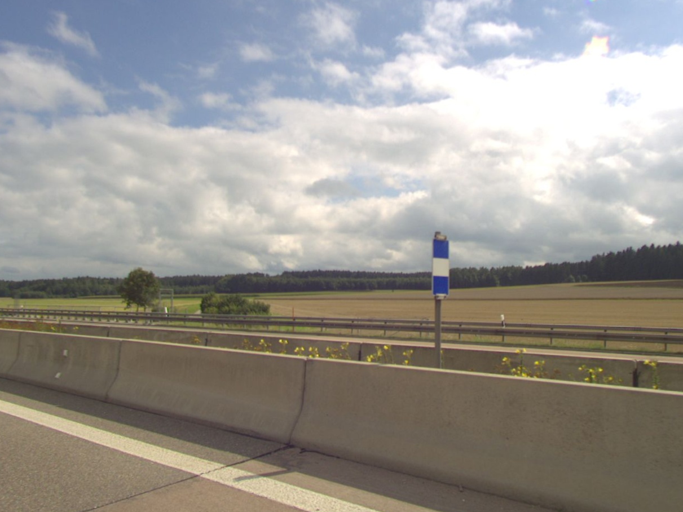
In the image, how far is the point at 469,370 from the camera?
682 centimetres

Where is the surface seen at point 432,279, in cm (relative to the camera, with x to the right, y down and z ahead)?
(89, 22, 547)

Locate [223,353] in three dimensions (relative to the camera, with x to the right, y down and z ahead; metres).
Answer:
(-1.91, 1.53, 9.01)

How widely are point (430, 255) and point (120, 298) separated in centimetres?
7839

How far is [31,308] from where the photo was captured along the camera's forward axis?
54.5 meters

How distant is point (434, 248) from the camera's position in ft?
18.1

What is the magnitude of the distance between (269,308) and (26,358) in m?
60.7

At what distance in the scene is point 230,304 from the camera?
76.1 m

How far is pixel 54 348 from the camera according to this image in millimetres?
8901

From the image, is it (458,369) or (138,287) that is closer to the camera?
(458,369)

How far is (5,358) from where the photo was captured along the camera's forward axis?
10135 mm

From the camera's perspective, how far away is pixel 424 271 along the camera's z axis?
5499mm

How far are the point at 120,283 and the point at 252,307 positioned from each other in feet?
69.5

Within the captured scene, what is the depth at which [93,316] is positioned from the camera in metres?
44.5

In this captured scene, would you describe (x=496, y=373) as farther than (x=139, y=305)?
No

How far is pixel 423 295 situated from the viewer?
548 centimetres

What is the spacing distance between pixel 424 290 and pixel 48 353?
666 centimetres

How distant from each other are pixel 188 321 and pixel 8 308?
33.5m

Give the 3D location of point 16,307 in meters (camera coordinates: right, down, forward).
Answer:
(-33.37, 5.13, 56.98)

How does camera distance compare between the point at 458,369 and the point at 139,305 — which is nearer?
the point at 458,369

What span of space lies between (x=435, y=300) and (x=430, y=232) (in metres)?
0.66
